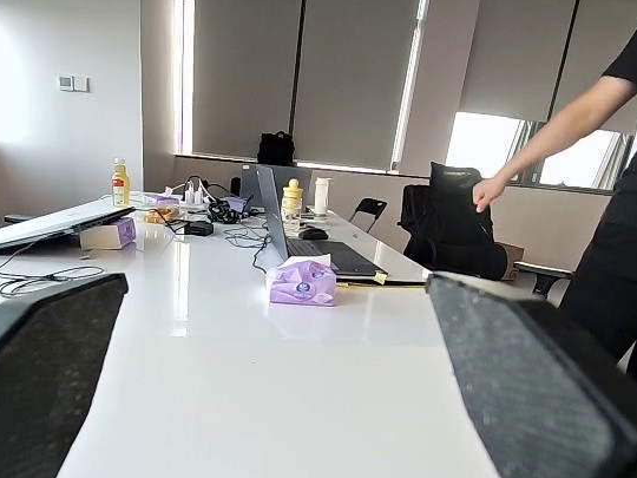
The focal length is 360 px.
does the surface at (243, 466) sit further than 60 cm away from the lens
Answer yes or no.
No.

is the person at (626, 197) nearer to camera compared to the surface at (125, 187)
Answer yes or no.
Yes.

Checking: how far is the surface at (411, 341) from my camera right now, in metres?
About 0.541 m.

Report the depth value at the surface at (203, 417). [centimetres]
About 32.3 cm.

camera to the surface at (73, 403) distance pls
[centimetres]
About 7.0 cm.

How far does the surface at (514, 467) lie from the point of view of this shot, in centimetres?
About 6.7 cm.

